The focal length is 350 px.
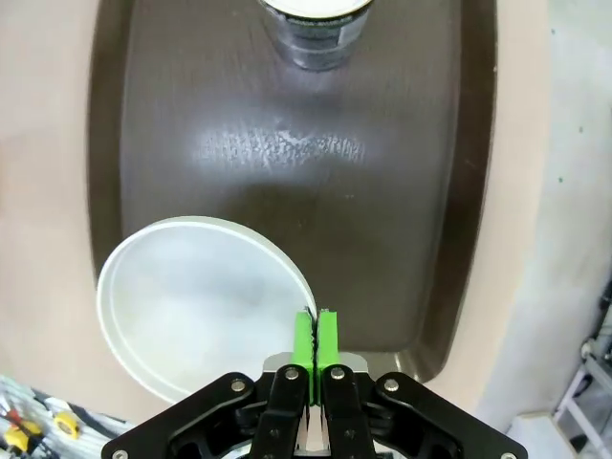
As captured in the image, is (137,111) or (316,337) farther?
(137,111)

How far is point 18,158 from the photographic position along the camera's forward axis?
23.9 centimetres

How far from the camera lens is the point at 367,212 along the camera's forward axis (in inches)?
9.74

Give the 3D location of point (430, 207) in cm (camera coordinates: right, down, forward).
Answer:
(9.2, -2.2, 24.6)

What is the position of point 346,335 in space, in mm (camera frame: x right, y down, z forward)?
(33, 82, 277)

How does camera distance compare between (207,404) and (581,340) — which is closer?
(207,404)

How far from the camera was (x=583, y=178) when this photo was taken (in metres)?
1.100

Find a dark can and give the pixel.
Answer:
(316, 32)

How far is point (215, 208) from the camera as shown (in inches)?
9.75

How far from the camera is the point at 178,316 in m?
0.191

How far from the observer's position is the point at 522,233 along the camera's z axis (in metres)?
0.249

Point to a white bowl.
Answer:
[196, 301]

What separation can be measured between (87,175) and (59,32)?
14.3cm

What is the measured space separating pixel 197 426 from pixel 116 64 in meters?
0.250

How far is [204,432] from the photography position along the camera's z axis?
92 mm

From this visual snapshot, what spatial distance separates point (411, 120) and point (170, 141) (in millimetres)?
174

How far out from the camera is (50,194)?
0.249 m

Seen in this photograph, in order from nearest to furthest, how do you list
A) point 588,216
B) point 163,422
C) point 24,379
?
point 163,422, point 24,379, point 588,216

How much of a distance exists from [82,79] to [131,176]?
9.7cm
